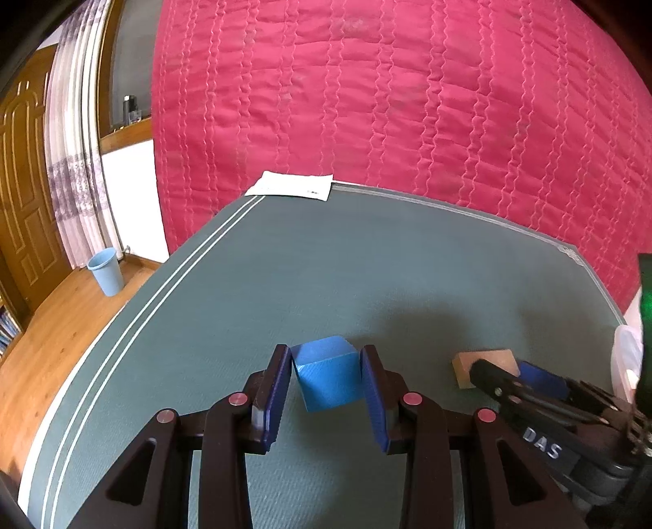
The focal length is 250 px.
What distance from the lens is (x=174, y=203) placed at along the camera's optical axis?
0.63 m

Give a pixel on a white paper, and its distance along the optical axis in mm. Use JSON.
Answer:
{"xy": [291, 184], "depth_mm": 436}

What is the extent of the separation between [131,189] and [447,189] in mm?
1611

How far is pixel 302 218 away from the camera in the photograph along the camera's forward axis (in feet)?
1.14

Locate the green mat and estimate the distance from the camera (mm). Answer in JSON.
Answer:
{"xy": [285, 264], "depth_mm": 264}

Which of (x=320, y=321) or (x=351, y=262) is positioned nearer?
(x=320, y=321)

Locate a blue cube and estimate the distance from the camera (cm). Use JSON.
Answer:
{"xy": [327, 374], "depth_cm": 10.7}

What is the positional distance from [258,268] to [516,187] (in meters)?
0.54

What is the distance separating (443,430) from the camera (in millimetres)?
58

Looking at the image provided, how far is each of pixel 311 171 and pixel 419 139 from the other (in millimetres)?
236

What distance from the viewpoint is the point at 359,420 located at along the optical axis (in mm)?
145

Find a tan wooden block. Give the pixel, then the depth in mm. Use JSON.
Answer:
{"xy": [501, 357], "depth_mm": 166}

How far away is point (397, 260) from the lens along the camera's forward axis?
28.3 cm

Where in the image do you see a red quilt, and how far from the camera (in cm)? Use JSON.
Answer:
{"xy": [408, 101], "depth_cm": 36.8}

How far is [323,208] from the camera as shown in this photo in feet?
1.23

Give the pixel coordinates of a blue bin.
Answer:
(106, 271)

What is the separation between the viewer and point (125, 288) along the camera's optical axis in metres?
1.24

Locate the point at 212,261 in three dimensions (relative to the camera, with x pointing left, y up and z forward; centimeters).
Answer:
(13.0, 2.7, 26.3)

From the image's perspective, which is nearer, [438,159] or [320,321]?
[320,321]

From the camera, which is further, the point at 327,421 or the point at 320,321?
the point at 320,321

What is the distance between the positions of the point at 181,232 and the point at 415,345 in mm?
755

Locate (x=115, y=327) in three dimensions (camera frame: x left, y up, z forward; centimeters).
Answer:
(20.4, -4.0, 17.5)

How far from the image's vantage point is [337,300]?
228 mm
